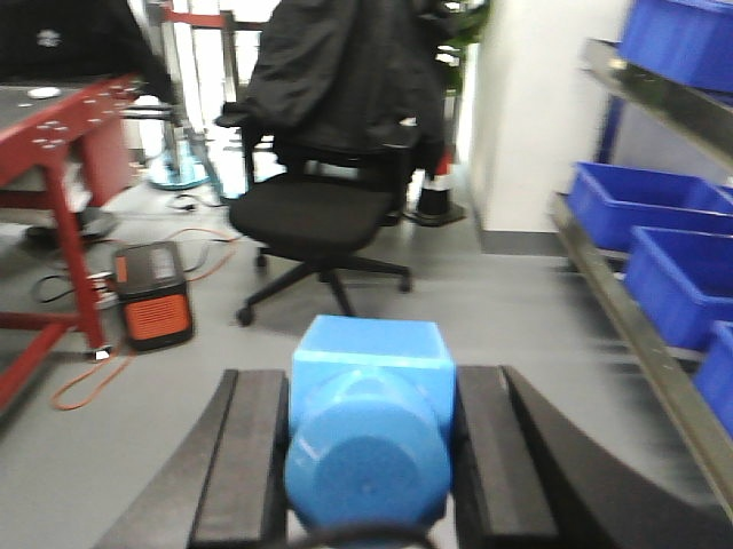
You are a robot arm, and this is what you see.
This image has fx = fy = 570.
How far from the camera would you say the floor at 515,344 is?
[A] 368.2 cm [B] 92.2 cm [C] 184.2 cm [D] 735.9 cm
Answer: [C] 184.2 cm
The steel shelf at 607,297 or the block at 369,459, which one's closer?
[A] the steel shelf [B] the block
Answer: [B] the block
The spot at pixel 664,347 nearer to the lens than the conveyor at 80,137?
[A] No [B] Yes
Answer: [B] Yes
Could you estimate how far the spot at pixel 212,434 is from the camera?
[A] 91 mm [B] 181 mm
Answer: [A] 91 mm
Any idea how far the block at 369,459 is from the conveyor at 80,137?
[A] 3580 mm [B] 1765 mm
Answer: [B] 1765 mm
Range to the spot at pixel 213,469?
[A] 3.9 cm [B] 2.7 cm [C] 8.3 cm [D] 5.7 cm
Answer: [C] 8.3 cm
